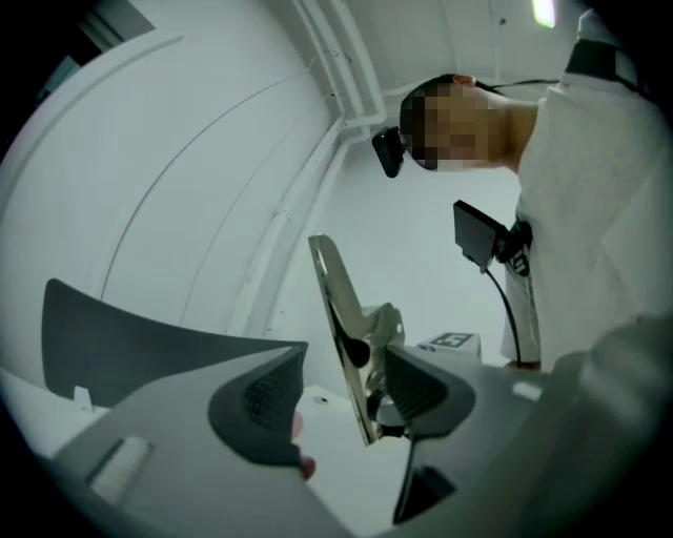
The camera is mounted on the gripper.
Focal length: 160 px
Which one is closer up, the spot at [337, 405] or the spot at [290, 301]?
Answer:
spot at [337, 405]
Depth estimate for the spot at [274, 254], please. (in centimeters)
Answer:
83.1
The spot at [454, 287] is less than 200 centimeters from camera, true? Return a boolean.
Answer:
True
If I'm looking through this camera, how far away is the spot at [424, 322]? (in centimeters)
Answer:
71.5
Which has the larger distance to the camera, the spot at [401, 218] or the spot at [315, 398]?
Answer:
spot at [401, 218]
Estimate, in the real 3D scene, the distance from the spot at [401, 218] to the spot at [337, 405]. (in centimeters)
Answer:
111.0
